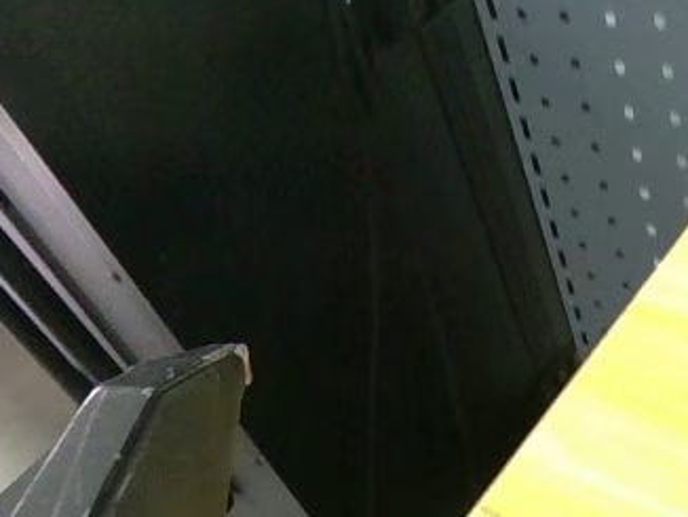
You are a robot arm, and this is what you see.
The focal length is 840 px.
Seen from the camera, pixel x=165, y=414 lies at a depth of 8.2 centimeters.
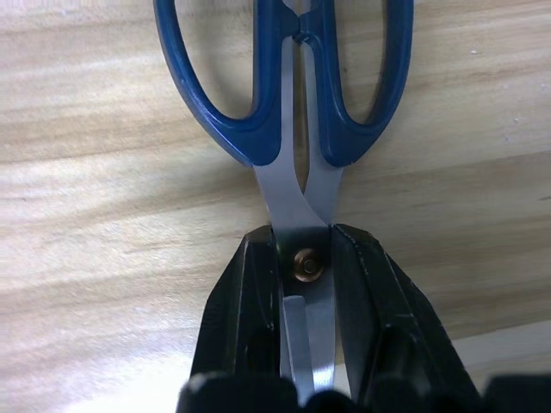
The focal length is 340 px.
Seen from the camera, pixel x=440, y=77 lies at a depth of 11.8 centimeters.
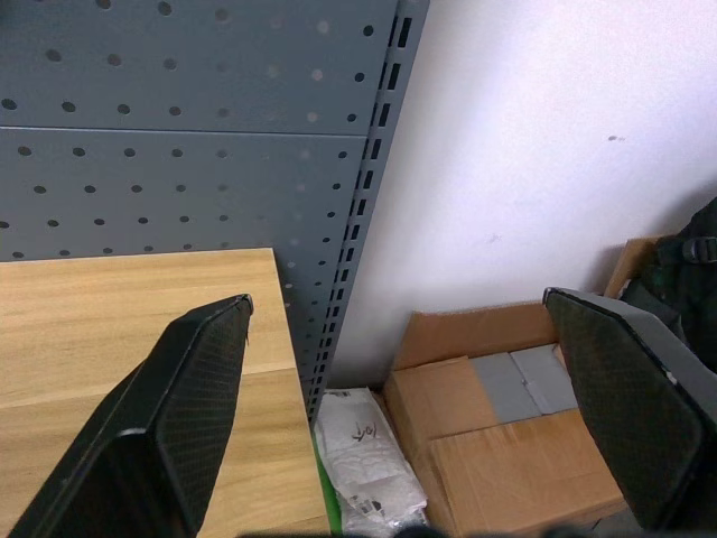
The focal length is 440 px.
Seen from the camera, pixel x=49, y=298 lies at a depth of 27.0 centimeters.
